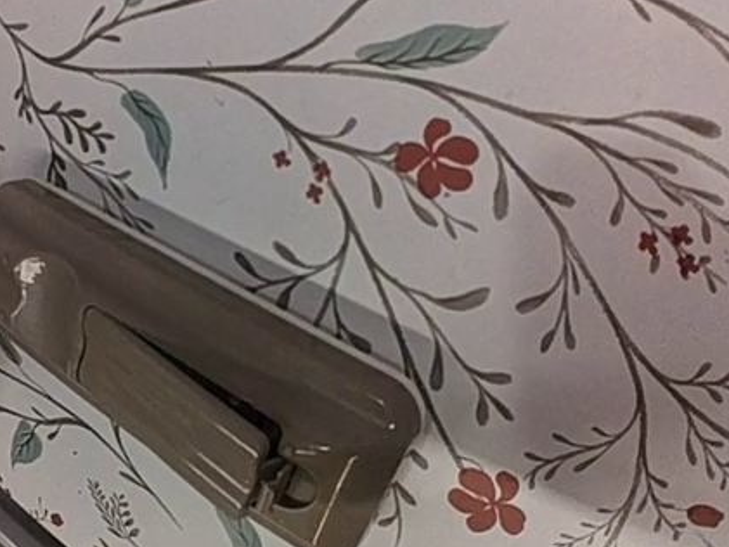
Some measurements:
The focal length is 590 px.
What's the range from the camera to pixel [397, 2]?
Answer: Close to 10.7 centimeters.
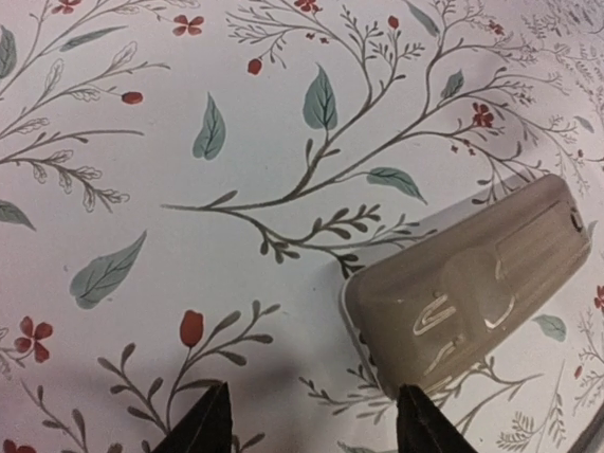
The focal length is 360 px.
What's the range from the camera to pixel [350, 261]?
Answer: Close to 12.5 centimeters.
